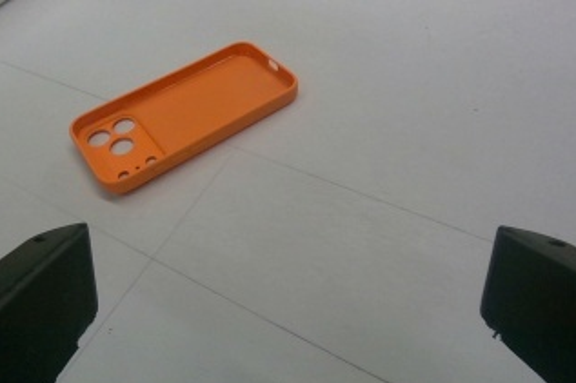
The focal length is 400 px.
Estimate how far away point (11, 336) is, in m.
0.063
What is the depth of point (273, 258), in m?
0.216
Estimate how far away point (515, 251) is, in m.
0.081
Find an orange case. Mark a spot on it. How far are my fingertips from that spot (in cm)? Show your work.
Where the fingertips would meet: at (281, 240), depth ≈ 11.2 cm
Orange case: at (169, 120), depth ≈ 28.1 cm
Forward = object depth - fingertip depth = 28.1 - 11.2 = 16.9 cm
Right of the fingertips ≈ -6.6 cm
Down from the fingertips ≈ -7.5 cm
Distance = sqrt(forward^2 + right^2 + down^2) = sqrt(16.9^2 + (-6.6)^2 + (-7.5)^2) = 19.6 cm
